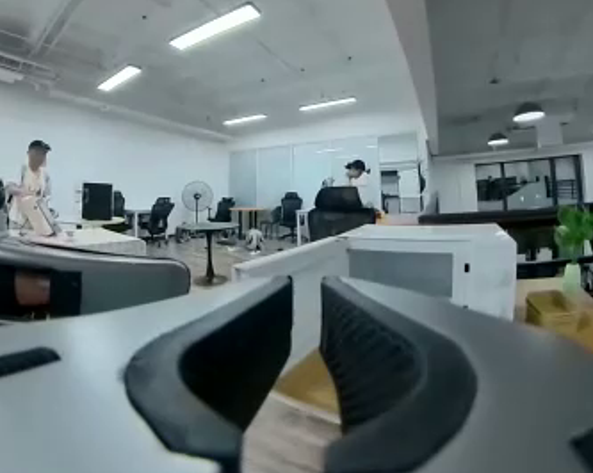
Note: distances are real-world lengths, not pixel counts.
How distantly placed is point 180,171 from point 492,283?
18.402 ft

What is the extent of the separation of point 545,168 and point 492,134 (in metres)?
1.521

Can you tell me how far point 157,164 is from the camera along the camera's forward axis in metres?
4.817

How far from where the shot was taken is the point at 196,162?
5430 millimetres

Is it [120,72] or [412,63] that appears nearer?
[412,63]

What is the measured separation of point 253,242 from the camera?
460.8 centimetres

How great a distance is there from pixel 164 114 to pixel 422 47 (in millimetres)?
4684

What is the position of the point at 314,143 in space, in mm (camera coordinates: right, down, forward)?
(353, -1820, 5056)

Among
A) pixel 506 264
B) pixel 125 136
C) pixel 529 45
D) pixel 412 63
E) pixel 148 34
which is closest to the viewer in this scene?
pixel 506 264

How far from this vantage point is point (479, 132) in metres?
4.490

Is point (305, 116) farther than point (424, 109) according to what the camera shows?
Yes

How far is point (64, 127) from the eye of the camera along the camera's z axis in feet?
11.146

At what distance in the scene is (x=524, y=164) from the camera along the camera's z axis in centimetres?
470.5

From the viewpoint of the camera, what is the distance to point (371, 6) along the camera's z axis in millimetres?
2102

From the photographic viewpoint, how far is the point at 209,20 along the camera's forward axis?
1.889 metres

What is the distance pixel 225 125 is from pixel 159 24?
2936 mm

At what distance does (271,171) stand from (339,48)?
2807 millimetres

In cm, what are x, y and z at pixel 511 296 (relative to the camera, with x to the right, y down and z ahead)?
(44.2, 15.4, 49.4)

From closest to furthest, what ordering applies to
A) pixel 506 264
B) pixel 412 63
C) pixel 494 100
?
1. pixel 506 264
2. pixel 412 63
3. pixel 494 100

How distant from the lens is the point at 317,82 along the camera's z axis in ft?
12.545

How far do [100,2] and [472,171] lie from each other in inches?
284.41

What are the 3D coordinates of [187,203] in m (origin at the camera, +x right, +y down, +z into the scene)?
(-2.137, -0.571, 5.125)

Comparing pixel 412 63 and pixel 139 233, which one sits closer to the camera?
pixel 412 63
